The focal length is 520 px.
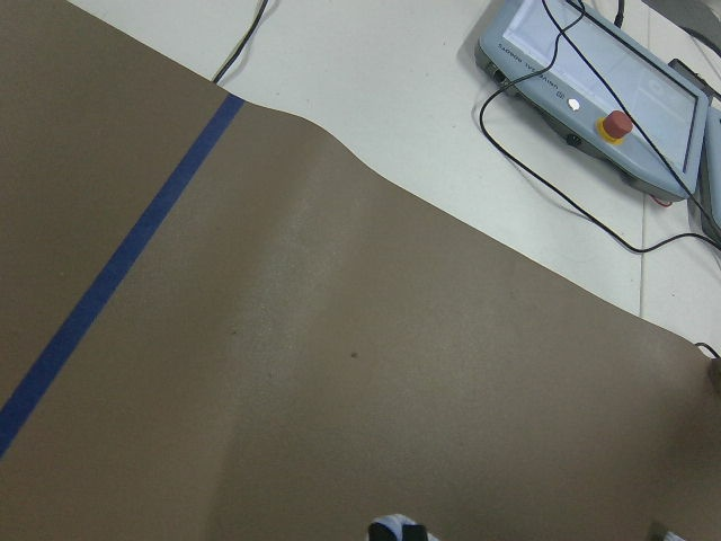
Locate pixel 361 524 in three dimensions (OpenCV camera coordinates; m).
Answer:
(0.000, 0.113, 0.235)

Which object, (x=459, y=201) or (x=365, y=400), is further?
(x=459, y=201)

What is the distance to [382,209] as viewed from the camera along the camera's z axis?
1.038 feet

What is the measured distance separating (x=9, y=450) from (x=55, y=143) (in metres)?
0.144

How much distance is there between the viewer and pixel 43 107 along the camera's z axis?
0.859 feet

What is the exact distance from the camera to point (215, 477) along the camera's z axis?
0.221 metres

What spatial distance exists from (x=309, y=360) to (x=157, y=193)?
0.114 m

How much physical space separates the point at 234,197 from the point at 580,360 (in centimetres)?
22.9

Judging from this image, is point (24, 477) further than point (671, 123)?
No

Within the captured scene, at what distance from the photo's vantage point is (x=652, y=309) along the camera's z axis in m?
0.529

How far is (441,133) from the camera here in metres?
0.523

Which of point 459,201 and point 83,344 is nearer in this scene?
point 83,344

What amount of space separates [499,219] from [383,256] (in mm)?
238

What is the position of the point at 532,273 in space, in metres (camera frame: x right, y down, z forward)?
(0.111, 0.000, 0.341)

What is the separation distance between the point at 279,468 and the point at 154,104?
20.3cm

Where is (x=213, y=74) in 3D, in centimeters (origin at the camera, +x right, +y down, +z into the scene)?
(-12.6, -16.9, 44.6)

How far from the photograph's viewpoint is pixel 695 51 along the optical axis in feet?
2.687

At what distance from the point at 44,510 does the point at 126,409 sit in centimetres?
4.5

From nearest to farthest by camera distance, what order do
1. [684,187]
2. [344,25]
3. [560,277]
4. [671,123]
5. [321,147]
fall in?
[321,147] < [560,277] < [344,25] < [684,187] < [671,123]

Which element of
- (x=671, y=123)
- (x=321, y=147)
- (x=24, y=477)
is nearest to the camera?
(x=24, y=477)

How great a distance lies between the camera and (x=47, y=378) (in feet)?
0.699

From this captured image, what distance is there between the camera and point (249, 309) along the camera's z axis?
0.846ft

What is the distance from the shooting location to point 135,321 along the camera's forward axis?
0.772 feet
